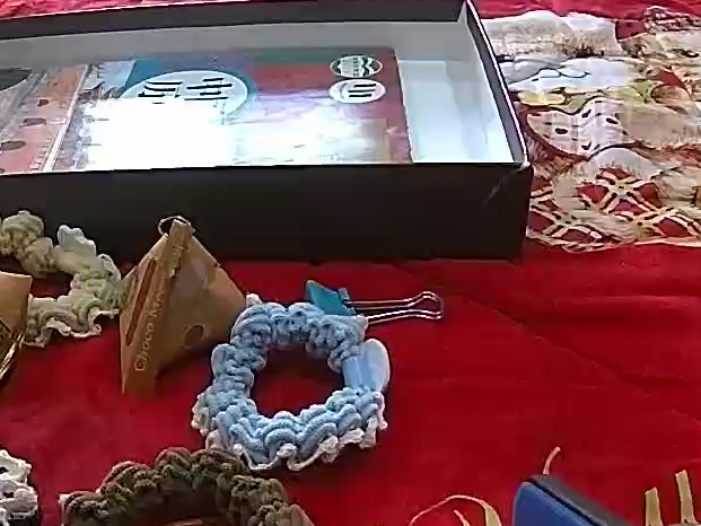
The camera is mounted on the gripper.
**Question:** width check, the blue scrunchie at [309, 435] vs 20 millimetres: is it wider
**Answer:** Yes

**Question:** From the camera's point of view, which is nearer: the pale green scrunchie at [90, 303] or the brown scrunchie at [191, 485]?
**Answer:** The brown scrunchie is closer to the camera.

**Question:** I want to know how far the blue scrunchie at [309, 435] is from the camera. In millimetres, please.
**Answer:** Approximately 234 millimetres.

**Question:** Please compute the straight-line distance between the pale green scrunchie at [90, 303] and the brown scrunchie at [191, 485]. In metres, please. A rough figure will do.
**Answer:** Around 0.10 metres.

